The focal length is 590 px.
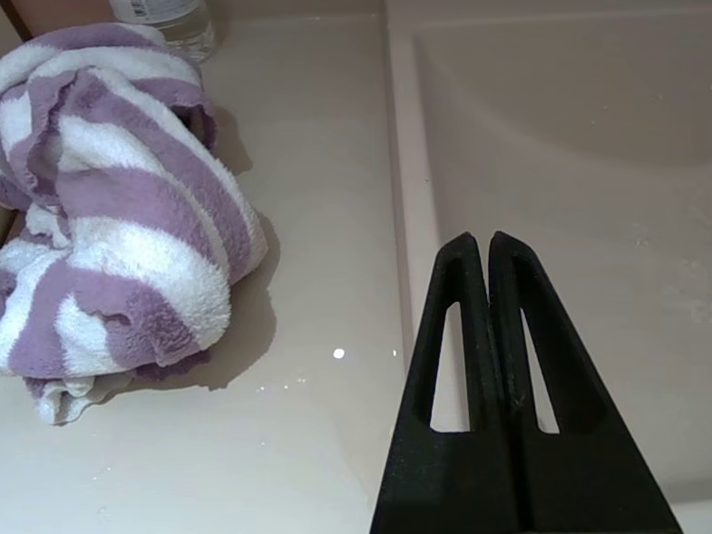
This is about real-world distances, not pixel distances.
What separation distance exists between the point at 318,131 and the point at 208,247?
0.177m

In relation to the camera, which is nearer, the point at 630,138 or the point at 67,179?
the point at 67,179

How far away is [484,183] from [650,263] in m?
0.121

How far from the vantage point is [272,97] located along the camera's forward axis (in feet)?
1.498

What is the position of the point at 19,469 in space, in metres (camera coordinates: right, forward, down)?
(-0.144, 0.273, 0.088)

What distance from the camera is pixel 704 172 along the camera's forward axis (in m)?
0.410

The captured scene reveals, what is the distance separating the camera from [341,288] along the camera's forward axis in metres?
0.328

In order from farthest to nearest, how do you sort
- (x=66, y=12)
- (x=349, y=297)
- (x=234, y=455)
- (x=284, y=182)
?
(x=66, y=12) → (x=284, y=182) → (x=349, y=297) → (x=234, y=455)

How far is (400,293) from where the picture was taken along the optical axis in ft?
1.033

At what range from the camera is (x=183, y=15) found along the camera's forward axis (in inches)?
18.43

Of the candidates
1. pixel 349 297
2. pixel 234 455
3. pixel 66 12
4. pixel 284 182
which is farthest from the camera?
pixel 66 12

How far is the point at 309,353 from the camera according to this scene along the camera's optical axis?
303mm

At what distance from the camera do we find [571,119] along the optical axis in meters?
0.425

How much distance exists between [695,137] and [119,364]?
40.9 centimetres

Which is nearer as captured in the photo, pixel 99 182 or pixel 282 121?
pixel 99 182

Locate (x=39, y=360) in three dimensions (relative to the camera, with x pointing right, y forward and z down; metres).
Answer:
(-0.129, 0.260, 0.039)

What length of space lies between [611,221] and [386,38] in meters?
0.195

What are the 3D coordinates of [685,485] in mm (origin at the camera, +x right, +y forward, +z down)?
(159, 265, 106)

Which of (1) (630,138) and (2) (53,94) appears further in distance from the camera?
(1) (630,138)

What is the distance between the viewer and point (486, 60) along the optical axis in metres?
0.415

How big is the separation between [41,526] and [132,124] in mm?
179

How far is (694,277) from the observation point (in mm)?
351

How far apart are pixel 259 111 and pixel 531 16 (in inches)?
8.06
